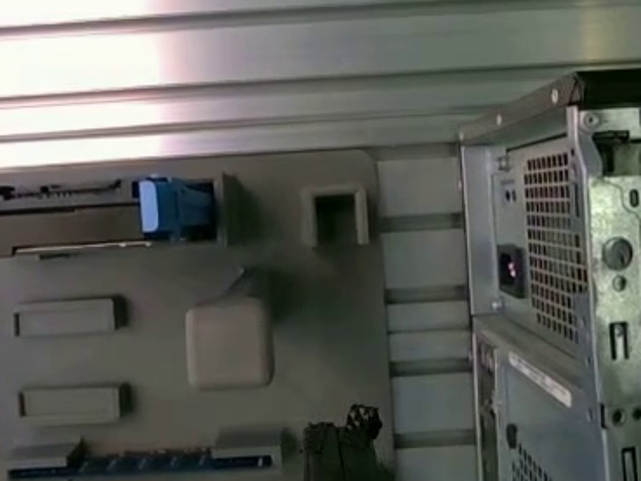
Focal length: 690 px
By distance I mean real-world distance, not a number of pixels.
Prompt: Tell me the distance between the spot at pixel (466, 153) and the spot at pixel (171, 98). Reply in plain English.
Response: A straight line from the spot at pixel (466, 153) to the spot at pixel (171, 98) would be 16.5 centimeters long.

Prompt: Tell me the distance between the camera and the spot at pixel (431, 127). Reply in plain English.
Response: The spot at pixel (431, 127) has a depth from the camera of 38.0 centimeters.

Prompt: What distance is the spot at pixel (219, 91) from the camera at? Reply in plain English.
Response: Along the camera's viewing axis, the spot at pixel (219, 91) is 37.6 centimeters out.

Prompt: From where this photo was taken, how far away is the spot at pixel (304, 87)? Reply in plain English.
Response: The camera sees the spot at pixel (304, 87) at a depth of 37.7 centimeters.

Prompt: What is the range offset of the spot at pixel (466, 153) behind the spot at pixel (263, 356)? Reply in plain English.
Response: The spot at pixel (466, 153) is more remote from the camera than the spot at pixel (263, 356) by 13.3 centimeters.

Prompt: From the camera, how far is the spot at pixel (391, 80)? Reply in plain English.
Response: The range from the camera to the spot at pixel (391, 80) is 37.8 centimeters.

